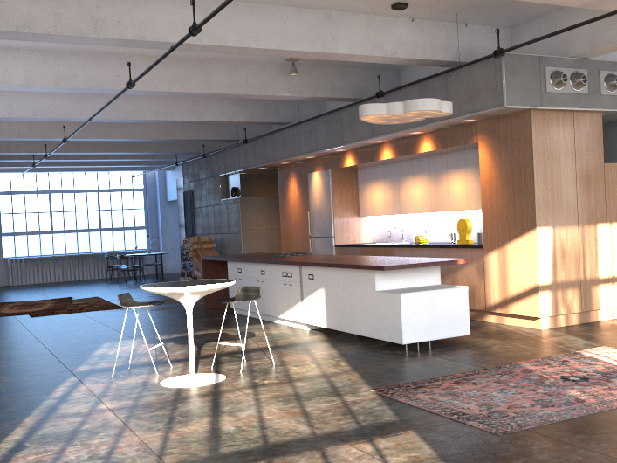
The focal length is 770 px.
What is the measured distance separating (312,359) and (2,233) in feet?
65.1

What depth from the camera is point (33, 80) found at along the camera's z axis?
10641 millimetres

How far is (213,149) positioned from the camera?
744 inches

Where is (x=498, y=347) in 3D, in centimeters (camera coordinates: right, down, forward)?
(208, 127, 831)

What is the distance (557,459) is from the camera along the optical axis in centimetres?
442

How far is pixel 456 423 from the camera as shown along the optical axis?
5.36 meters

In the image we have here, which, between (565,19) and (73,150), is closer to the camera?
(565,19)

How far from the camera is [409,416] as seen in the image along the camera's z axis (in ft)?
18.5

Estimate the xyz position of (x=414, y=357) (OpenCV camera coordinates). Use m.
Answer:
(1.11, 1.32, 8.01)

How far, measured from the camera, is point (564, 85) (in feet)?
30.3

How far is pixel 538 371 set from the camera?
6.83 meters

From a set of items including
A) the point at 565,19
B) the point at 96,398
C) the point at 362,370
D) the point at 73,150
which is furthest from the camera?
the point at 73,150

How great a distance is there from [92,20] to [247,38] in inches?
65.3

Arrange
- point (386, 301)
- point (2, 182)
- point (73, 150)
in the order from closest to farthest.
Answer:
point (386, 301), point (73, 150), point (2, 182)

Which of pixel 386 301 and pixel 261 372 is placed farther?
pixel 386 301

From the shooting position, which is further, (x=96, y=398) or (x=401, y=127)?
(x=401, y=127)

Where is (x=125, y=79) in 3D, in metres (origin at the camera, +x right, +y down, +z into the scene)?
(-2.56, -2.13, 11.13)

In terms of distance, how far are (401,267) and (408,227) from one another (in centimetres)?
512

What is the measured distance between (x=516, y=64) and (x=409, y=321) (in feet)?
11.0

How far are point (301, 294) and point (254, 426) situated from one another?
4983 millimetres

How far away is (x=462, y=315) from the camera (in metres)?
8.57

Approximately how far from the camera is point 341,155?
13897mm

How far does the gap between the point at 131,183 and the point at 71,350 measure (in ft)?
58.0
